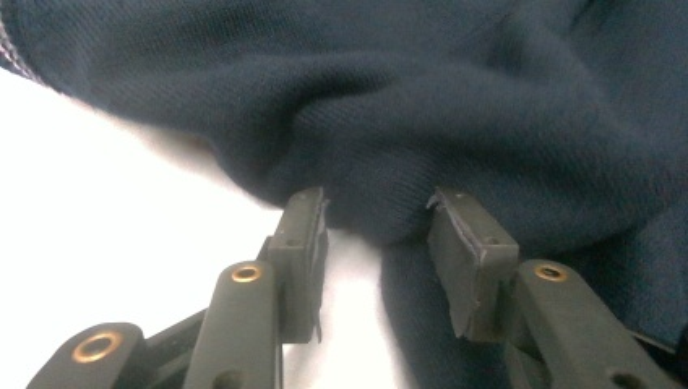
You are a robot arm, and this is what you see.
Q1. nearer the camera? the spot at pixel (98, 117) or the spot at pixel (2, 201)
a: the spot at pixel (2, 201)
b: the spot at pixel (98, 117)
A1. a: the spot at pixel (2, 201)

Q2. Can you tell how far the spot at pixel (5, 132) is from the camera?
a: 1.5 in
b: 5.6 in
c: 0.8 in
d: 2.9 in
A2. b: 5.6 in

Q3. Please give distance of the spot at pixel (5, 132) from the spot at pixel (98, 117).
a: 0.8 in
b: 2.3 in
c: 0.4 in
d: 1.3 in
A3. d: 1.3 in

